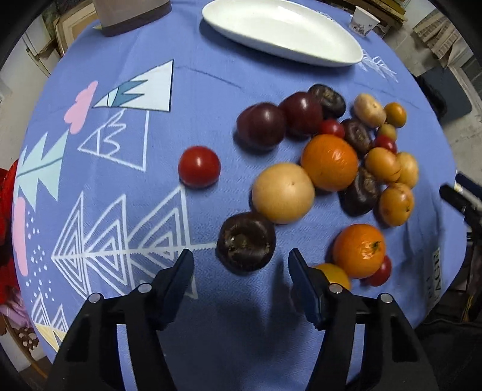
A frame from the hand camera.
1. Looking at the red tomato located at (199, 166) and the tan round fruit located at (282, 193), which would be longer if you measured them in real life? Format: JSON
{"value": "tan round fruit"}
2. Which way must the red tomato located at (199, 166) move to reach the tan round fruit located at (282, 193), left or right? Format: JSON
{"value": "right"}
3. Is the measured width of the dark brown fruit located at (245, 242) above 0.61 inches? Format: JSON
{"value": true}
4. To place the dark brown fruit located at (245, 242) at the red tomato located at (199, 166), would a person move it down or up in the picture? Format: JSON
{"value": "up"}
